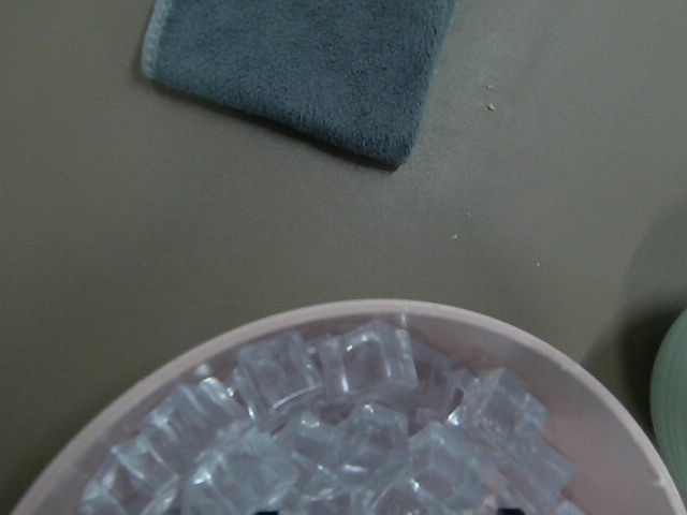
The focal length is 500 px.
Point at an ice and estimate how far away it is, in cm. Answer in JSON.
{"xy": [368, 362], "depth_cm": 17.5}
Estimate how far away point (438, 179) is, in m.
0.243
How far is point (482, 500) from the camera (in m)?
0.170
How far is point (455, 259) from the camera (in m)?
0.243
